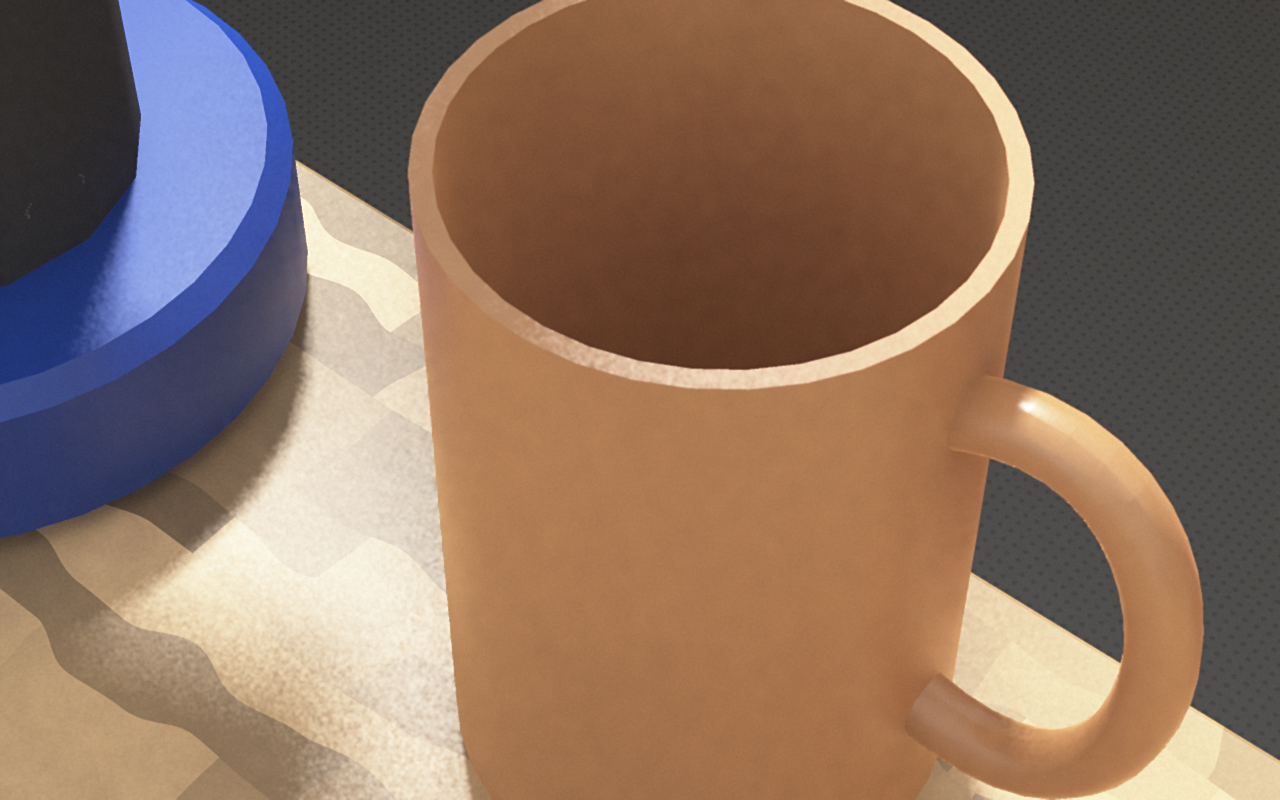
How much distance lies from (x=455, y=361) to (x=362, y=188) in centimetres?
152.5

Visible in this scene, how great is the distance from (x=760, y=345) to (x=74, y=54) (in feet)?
0.385

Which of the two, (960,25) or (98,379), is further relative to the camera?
(960,25)

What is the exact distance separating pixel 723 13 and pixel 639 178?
0.103ft

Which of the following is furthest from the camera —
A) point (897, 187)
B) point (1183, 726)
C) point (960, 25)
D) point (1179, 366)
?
point (960, 25)

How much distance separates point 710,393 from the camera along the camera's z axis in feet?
0.919

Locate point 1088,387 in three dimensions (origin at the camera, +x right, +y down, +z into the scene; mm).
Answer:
(308, -9, 1677)

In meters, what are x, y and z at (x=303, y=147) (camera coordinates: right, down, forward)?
(-0.253, -0.190, 1.839)

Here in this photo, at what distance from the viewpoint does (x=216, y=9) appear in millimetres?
1948

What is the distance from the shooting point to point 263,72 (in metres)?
0.439

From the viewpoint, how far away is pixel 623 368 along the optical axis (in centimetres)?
28.2

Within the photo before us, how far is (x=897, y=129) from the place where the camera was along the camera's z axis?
13.22 inches

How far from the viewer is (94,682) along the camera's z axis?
1.276 feet

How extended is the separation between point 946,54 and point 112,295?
151mm

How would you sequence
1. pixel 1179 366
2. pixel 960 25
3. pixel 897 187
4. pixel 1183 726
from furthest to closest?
pixel 960 25 > pixel 1179 366 > pixel 1183 726 > pixel 897 187

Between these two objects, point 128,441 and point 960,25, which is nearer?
point 128,441

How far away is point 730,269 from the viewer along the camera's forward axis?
370mm

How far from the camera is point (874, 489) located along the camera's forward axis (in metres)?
0.300

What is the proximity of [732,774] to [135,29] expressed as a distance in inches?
7.47

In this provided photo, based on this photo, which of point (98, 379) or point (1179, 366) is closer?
point (98, 379)

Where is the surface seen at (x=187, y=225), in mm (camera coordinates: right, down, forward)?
(-76, -29, 409)

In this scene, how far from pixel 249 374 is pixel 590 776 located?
0.368 feet

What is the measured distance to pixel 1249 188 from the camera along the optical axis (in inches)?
71.30
